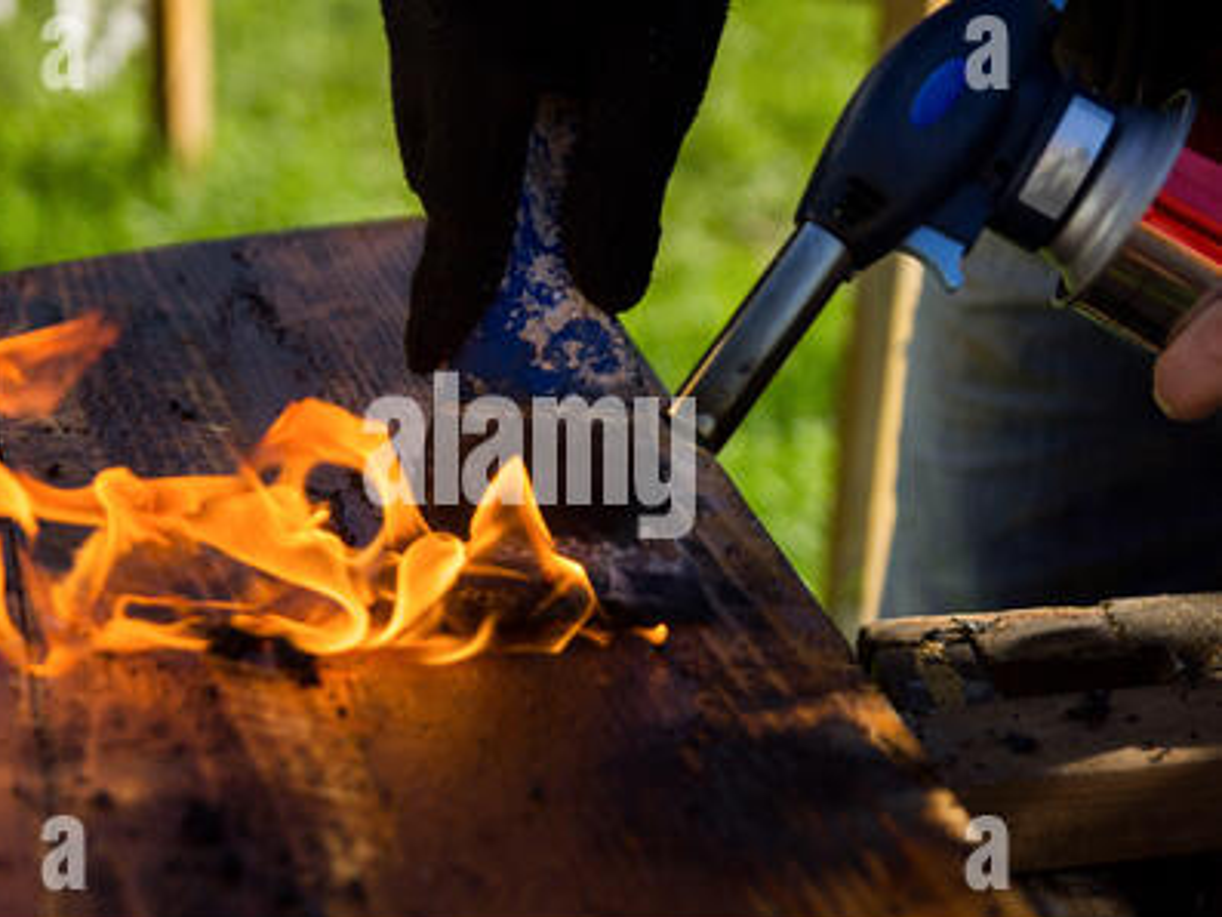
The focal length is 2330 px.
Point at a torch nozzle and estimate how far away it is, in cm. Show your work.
Position in the image: (764, 333)
Endpoints: (700, 441), (832, 235)
Apparent size = √((832 − 700)² + (441 − 235)²) = 245 px
Actual size ≈ 6.3 cm
Distance = focal length × actual size / apparent size = 2330 × 6.3 / 245 = 59.9 cm
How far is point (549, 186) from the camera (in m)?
0.619
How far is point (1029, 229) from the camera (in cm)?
61.4
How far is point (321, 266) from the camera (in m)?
0.768
